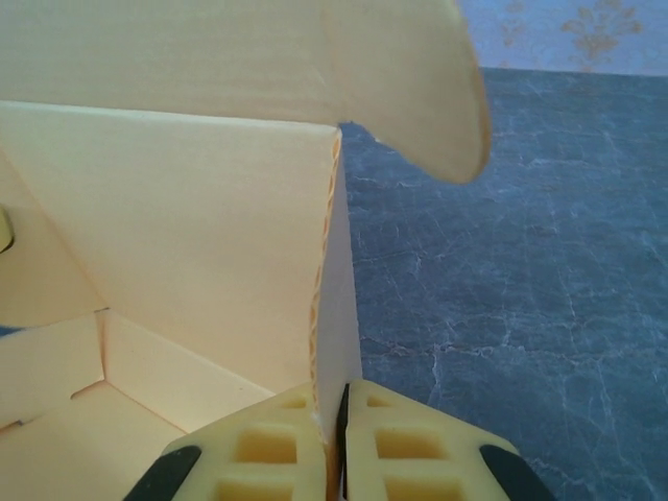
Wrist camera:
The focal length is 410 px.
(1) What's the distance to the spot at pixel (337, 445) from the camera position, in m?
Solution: 0.072 m
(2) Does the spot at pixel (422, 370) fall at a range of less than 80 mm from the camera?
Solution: no
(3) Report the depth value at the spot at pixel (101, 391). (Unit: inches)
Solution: 7.4 in
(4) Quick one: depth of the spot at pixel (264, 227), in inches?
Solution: 3.7 in
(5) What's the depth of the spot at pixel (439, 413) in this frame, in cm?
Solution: 7.3 cm
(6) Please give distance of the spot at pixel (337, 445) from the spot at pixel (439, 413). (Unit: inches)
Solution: 0.8 in
